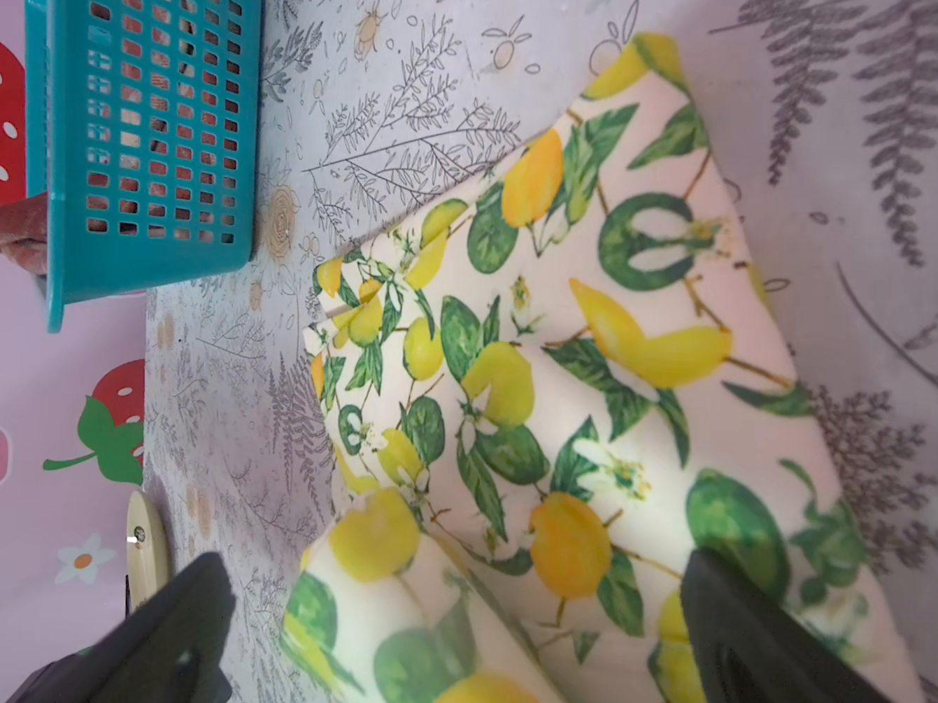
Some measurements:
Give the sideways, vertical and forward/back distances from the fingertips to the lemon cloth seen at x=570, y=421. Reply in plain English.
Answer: In the tool frame, the lemon cloth seen at x=570, y=421 is offset from the fingertips by 2.8 centimeters to the right, 1.5 centimeters up and 2.8 centimeters forward.
